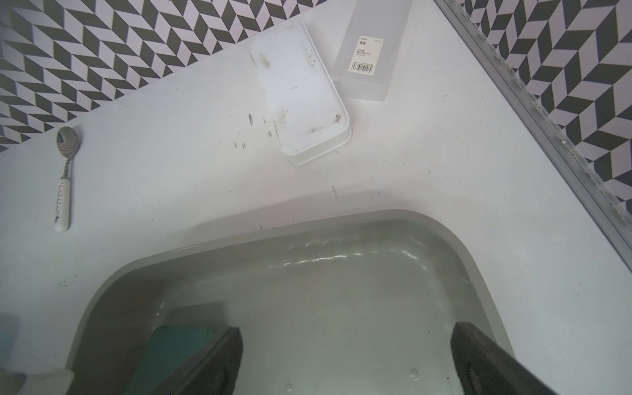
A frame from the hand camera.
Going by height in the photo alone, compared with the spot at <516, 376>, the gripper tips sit higher.
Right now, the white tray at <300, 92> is 26.4 cm from the gripper tips.
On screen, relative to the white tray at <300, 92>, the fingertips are lower.
